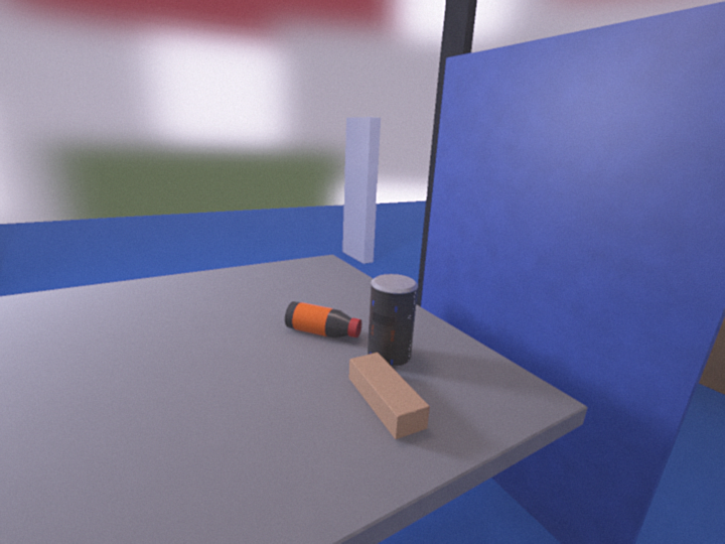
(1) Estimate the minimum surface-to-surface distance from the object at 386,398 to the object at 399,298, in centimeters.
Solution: 1.2
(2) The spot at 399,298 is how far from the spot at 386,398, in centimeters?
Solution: 13.3
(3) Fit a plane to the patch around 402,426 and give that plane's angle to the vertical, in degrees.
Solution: 0
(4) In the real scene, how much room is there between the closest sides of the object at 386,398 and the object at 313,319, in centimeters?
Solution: 7.6
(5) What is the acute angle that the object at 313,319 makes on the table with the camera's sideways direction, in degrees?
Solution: 20
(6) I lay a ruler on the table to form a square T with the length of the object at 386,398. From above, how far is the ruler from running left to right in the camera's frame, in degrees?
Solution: 27
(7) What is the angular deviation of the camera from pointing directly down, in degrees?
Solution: 71
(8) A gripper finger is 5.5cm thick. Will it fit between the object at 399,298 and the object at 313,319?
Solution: no
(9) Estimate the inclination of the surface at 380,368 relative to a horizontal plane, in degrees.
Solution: 0
